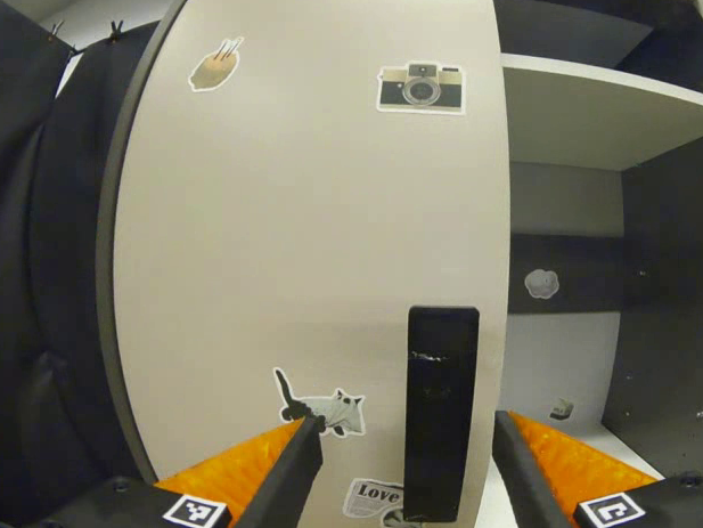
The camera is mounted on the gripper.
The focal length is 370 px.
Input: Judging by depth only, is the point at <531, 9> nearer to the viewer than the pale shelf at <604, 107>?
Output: No.
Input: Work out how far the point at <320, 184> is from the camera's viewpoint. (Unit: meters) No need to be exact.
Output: Around 0.20m.
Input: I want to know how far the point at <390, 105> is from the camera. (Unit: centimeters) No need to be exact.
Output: Approximately 19cm.
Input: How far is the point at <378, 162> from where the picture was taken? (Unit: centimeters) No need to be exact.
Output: I'd say 19cm.
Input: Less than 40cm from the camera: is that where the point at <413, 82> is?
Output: Yes.
